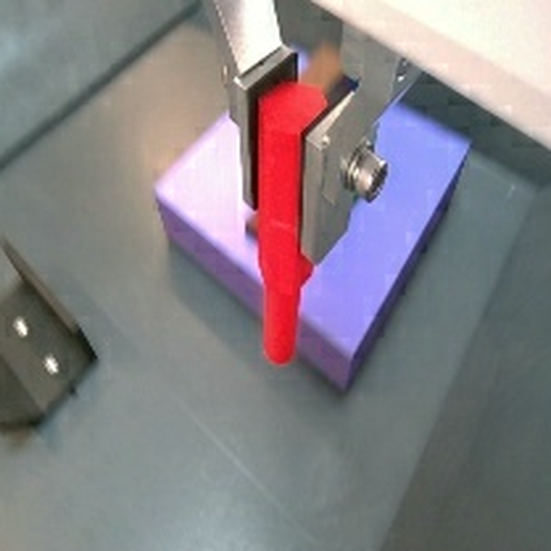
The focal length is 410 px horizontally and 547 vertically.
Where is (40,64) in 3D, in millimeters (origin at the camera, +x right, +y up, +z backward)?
(-307, 207, -539)

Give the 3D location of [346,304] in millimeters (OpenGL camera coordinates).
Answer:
(59, -18, -342)

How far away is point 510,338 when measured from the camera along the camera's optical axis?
347mm

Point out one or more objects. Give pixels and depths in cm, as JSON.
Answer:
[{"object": "purple board", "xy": [404, 222], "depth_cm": 38.1}, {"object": "fixture", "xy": [17, 354], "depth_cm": 38.3}]

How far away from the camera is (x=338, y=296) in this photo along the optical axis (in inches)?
13.64

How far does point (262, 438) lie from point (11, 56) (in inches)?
19.01

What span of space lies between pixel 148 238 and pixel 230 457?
20.9cm

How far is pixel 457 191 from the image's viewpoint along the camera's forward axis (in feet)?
1.55

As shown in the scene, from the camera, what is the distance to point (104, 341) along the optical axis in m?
0.39

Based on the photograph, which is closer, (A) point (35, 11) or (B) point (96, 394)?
(B) point (96, 394)

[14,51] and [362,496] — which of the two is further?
[14,51]

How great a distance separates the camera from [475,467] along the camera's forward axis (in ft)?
0.95

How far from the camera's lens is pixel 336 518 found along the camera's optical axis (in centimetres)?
31.7

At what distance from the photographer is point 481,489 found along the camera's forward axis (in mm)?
275

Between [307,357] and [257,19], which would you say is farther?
[307,357]

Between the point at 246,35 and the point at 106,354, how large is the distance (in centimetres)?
32.2

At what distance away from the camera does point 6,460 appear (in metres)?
0.34

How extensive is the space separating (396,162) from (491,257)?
4.97 inches
